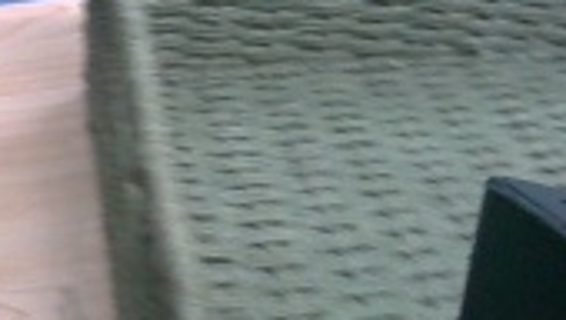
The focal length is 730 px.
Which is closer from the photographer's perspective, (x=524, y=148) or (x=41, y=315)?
(x=41, y=315)

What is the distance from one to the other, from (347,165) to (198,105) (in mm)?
70

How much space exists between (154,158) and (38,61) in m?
0.232

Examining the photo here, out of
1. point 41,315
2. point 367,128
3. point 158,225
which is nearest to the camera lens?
point 158,225

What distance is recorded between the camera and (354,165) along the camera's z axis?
1.028 feet

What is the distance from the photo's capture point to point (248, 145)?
0.311 m

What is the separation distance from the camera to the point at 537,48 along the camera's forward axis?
394 millimetres

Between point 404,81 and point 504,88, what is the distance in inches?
1.83

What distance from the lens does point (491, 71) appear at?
37.7 cm

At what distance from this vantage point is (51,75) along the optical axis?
333 mm

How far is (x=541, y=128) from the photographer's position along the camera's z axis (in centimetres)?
35.2

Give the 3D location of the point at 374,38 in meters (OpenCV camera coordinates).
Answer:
(0.041, -0.057, 0.360)

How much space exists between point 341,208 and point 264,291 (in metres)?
0.053

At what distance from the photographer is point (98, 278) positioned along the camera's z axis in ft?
0.838

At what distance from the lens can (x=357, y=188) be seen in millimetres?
304

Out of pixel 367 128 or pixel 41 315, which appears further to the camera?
pixel 367 128

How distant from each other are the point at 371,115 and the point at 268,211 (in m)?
0.080

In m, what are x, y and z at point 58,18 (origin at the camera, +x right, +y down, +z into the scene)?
(-0.117, -0.075, 0.367)

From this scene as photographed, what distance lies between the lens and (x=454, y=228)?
0.973 ft

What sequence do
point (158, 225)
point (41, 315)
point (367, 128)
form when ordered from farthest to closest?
point (367, 128), point (41, 315), point (158, 225)

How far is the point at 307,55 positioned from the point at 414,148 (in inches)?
2.66

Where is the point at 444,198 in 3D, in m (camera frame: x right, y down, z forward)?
(0.062, 0.016, 0.308)
